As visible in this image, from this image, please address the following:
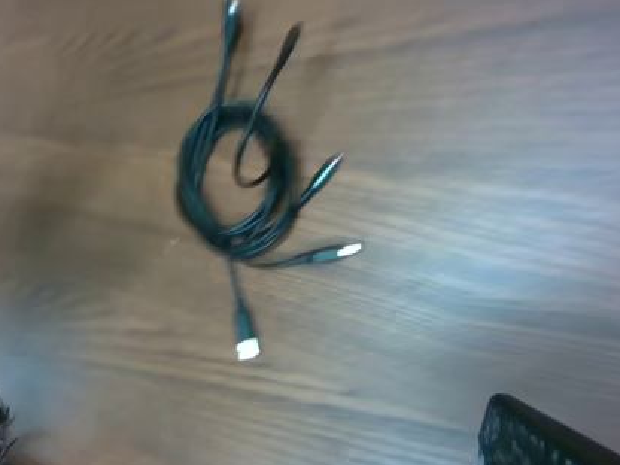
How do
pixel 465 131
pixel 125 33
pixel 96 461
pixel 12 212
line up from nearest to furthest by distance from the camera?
pixel 465 131
pixel 96 461
pixel 125 33
pixel 12 212

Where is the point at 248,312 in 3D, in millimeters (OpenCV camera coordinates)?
(-53, 67, 405)

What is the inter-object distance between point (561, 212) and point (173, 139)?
32.4 centimetres

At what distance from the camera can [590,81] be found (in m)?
0.330

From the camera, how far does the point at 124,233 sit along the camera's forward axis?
1.529ft

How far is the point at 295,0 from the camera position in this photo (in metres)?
0.418

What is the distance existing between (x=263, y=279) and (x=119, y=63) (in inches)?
11.21

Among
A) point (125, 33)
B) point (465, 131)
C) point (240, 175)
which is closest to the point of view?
point (465, 131)

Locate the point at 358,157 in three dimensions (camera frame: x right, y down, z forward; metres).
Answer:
(0.036, -0.058, 0.383)

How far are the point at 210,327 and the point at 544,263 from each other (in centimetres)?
26.0

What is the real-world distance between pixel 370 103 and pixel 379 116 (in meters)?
0.013

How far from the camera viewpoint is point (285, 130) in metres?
0.409

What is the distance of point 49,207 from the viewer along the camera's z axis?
513mm

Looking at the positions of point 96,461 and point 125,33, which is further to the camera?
point 125,33

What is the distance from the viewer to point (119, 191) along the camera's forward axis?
1.555 ft

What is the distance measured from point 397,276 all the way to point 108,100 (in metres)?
0.351

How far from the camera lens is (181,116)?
1.486 feet

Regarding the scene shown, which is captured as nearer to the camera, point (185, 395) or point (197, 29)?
point (185, 395)

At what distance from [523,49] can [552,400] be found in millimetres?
230

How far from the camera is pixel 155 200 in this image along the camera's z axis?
0.455 meters

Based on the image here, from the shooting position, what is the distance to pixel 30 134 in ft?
1.760

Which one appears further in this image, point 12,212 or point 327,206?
point 12,212

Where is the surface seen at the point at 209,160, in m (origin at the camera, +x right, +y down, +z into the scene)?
(-0.092, -0.066, 0.435)
